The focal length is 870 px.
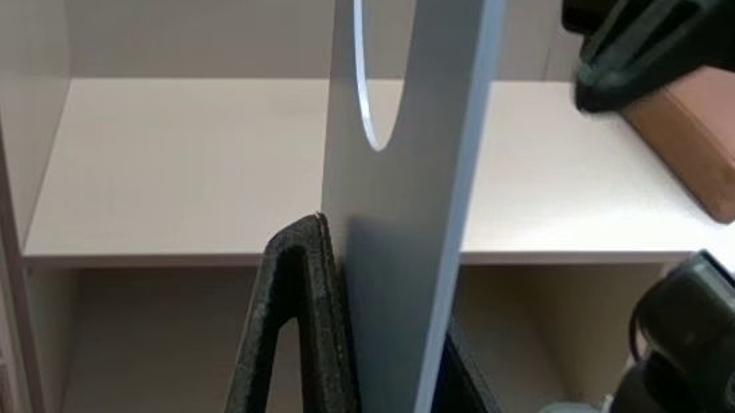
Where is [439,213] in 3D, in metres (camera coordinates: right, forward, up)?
(0.006, 0.080, -0.001)

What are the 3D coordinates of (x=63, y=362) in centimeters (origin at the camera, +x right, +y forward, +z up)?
(-42.1, 115.6, -21.5)

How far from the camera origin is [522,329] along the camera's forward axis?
1.44 m

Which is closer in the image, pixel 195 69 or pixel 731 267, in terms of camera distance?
pixel 731 267

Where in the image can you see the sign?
[417,126]

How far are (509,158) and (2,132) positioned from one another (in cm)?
66.9

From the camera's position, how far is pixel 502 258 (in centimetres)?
103.2

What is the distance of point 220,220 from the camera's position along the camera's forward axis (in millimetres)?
1032

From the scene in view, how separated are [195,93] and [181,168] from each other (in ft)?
0.72

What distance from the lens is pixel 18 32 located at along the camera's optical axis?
0.93m

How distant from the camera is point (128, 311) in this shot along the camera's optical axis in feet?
4.39

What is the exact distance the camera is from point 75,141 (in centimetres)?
114.3

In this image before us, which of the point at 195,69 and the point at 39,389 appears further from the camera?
the point at 195,69

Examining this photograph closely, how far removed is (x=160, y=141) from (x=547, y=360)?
68.2 centimetres

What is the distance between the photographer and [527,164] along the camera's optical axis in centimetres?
121.0

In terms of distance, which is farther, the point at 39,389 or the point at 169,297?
the point at 169,297

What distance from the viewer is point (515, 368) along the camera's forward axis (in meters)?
1.36

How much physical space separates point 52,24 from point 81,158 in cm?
19.1
